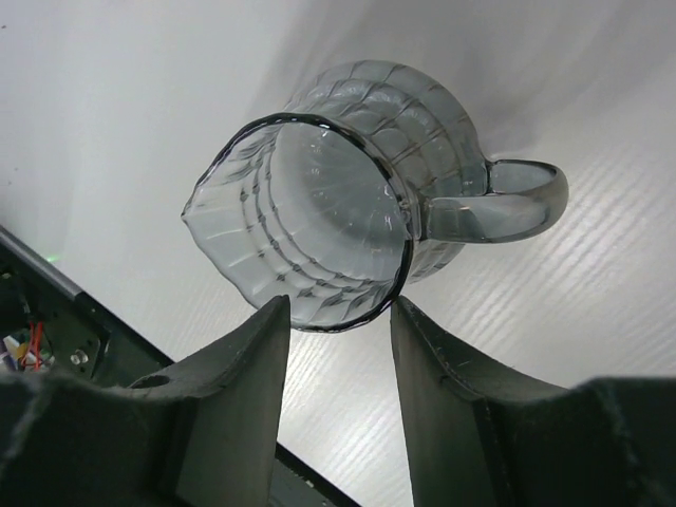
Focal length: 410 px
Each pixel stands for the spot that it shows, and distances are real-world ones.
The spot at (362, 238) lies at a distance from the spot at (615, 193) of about 11.5 cm.
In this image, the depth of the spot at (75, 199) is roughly 30.9 cm.
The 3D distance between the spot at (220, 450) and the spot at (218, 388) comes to 1.0 cm.
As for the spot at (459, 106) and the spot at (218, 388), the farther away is the spot at (459, 106).
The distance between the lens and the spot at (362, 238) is 21.1 cm.
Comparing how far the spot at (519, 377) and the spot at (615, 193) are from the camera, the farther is the spot at (615, 193).
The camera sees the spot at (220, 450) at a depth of 6.7 cm.
